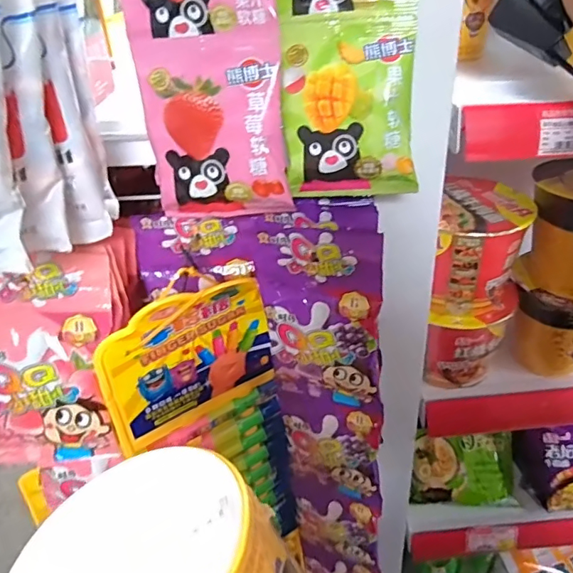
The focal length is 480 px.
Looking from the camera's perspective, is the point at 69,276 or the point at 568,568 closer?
the point at 69,276

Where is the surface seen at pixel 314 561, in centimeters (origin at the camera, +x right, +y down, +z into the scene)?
(3.3, 29.3, 54.4)

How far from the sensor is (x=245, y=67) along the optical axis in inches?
11.50

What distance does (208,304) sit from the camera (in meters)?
0.342

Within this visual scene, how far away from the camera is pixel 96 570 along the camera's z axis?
0.159 m

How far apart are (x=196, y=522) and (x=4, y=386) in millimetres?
223

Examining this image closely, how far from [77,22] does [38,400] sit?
0.237 metres

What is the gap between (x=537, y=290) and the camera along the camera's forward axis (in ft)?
1.582

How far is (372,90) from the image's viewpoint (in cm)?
29.4

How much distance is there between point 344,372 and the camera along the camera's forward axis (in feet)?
1.157

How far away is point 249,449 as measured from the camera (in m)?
0.431

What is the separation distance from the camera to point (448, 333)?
489 mm

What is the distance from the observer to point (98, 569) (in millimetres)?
159

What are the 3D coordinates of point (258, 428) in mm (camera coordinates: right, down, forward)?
(-22, 120, 431)

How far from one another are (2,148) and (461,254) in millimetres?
356

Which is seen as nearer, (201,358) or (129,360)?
(129,360)

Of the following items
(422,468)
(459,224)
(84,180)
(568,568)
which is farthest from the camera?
(568,568)

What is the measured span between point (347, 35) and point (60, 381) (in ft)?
0.956

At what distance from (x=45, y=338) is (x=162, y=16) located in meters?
0.217

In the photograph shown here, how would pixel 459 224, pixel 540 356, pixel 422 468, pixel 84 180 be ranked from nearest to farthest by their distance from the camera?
pixel 84 180
pixel 459 224
pixel 540 356
pixel 422 468

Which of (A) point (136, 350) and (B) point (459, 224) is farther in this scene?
(B) point (459, 224)

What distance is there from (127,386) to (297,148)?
199 mm

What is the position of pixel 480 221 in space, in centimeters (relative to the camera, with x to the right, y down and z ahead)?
(18.2, -6.2, 42.6)
